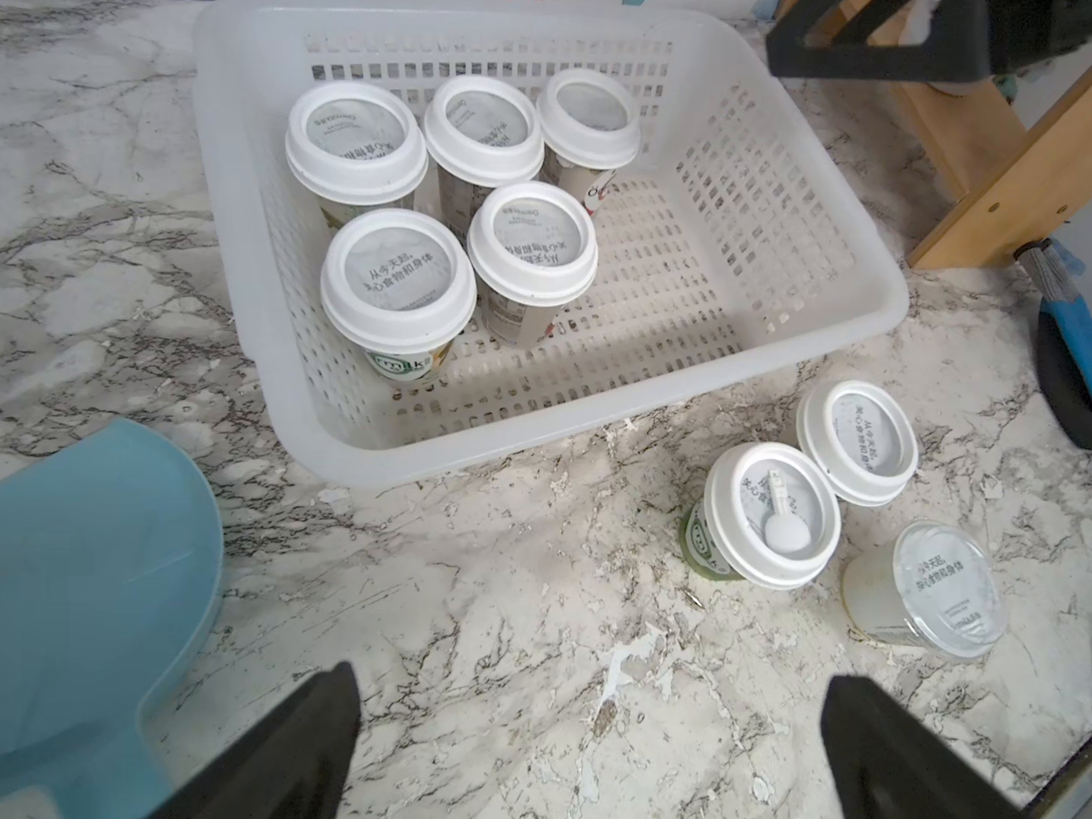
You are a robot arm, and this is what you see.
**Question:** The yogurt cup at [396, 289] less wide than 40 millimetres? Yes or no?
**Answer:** No.

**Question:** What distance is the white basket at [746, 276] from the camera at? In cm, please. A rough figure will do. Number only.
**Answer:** 38

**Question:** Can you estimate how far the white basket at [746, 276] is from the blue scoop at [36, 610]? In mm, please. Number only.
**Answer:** 426

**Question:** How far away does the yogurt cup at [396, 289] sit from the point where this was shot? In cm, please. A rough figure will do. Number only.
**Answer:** 24

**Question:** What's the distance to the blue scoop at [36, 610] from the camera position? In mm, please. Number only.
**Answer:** 221

